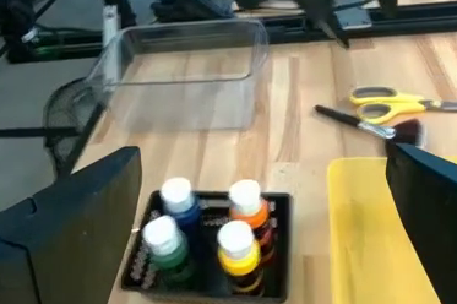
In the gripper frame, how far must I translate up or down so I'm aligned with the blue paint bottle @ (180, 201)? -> 6.5 inches down.
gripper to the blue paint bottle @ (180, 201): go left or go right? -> Left.
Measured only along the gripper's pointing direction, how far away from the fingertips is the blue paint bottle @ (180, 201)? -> ~8.7 inches.
